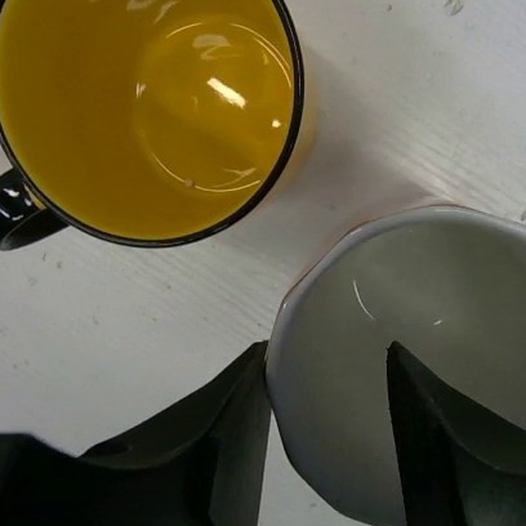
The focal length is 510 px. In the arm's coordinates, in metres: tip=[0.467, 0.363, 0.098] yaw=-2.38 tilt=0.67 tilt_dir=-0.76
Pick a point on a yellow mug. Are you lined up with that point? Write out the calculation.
Yellow mug: at (139, 87)
Spot straight below the gripper: (325, 321)
Offset right in the picture ~ -0.075 m
Offset up in the picture ~ 0.075 m
Picture right, in the arm's axes = (cos(yaw), sin(yaw)) = (cos(-2.38), sin(-2.38)) = (-0.724, -0.690)
Picture up, in the arm's axes = (-sin(yaw), cos(yaw)) = (0.690, -0.724)
Move = offset right * picture right + offset up * picture up = -0.075 * (-0.724, -0.690) + 0.075 * (0.690, -0.724) = (0.106, -0.003) m
Goal = tip + move = (0.467, 0.363) + (0.106, -0.003) = (0.573, 0.360) m
Distance to move = sqrt(0.106**2 + (-0.003)**2) = 0.106 m
Lined up (within 0.02 m)? 0.106 >= 0.02, so no
